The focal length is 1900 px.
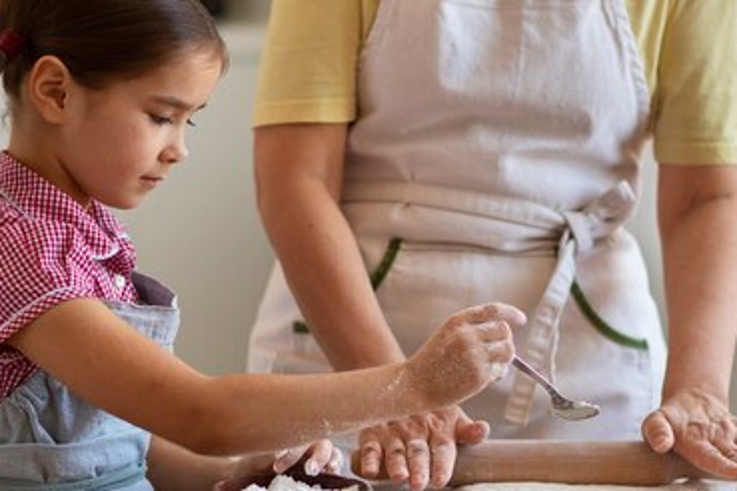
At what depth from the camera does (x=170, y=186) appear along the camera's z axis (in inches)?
154

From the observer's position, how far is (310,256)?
1.97 meters

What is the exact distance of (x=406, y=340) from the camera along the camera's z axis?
207 centimetres

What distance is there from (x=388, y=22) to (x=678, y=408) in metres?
0.51

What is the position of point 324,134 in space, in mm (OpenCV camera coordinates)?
(-47, -118, 2020)

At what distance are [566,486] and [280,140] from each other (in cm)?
50

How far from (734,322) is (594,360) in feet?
0.52

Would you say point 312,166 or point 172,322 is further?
point 312,166

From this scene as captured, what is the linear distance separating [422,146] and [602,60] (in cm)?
22

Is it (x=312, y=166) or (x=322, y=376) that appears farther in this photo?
(x=312, y=166)

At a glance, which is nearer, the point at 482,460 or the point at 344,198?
the point at 482,460

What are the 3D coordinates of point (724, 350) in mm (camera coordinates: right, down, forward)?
(377, 111, 2009)

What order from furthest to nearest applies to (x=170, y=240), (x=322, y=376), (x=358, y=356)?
(x=170, y=240) > (x=358, y=356) > (x=322, y=376)

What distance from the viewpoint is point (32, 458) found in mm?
1612

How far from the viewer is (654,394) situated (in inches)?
84.3

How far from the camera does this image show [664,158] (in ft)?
6.95

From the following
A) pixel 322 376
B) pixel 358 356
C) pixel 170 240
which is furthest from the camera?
pixel 170 240

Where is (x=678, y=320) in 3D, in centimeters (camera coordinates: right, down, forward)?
(34, 8, 206)

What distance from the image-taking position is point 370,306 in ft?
6.41

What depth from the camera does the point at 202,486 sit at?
179 cm

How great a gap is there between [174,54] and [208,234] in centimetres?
239

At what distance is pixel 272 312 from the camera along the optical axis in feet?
7.04

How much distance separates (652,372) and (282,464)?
62 centimetres
